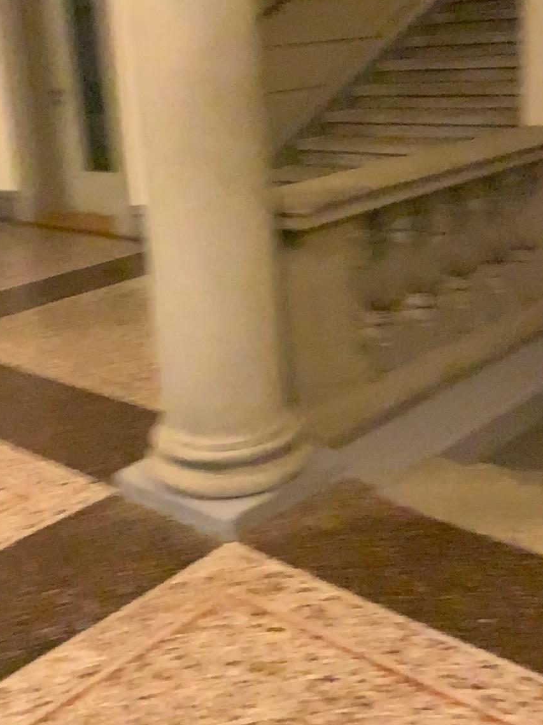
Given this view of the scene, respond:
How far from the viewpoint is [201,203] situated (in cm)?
288

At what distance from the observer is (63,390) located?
168 inches

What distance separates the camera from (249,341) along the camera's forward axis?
3.19 metres

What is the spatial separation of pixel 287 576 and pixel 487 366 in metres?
1.79

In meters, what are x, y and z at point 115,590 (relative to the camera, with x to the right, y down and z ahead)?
(-0.41, 0.60, 2.78)

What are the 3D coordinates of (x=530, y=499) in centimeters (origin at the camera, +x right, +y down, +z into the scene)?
(77, 40, 306)

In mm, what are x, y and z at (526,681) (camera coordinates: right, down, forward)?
(561, 697, 2307)

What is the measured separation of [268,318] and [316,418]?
1.37ft

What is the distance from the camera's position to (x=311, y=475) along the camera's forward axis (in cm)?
333

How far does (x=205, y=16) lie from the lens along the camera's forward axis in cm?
273

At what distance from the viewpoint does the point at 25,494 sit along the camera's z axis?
11.0 feet

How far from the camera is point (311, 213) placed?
3.38 m

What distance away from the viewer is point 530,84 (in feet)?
15.0

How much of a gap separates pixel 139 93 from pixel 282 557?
135 cm

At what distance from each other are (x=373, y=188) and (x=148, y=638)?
1.79 metres

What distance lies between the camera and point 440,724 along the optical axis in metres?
2.21
